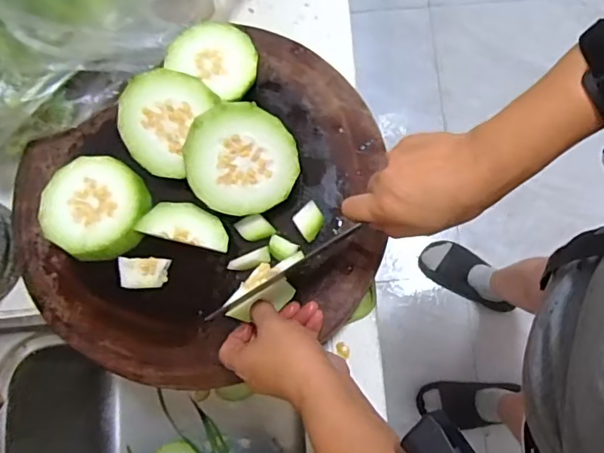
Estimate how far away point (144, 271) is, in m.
0.49
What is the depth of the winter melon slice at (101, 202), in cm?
51.1
